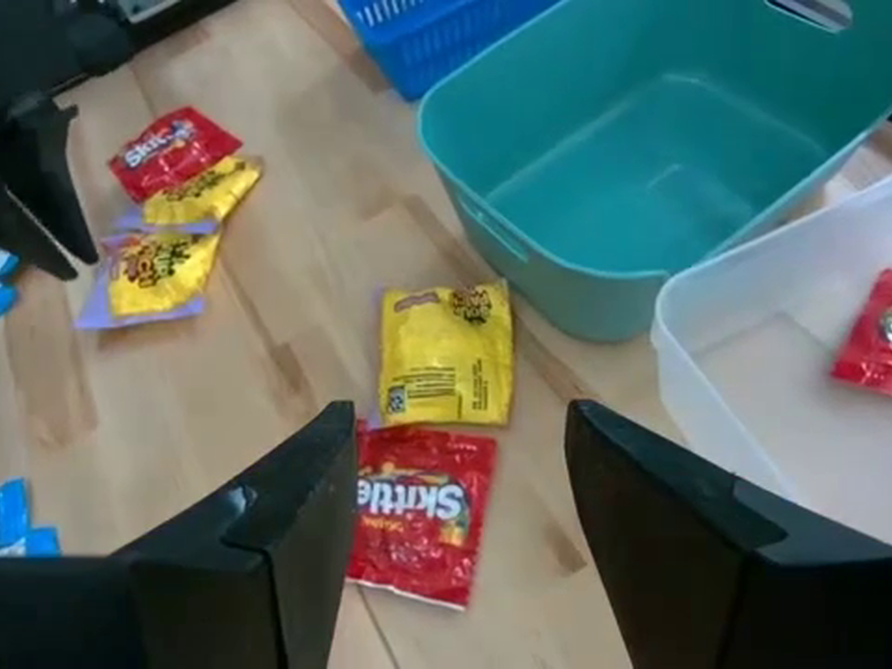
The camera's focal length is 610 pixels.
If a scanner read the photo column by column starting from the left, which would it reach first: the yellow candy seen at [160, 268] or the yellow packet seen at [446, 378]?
the yellow candy
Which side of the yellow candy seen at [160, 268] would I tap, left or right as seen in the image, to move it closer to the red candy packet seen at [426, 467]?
left
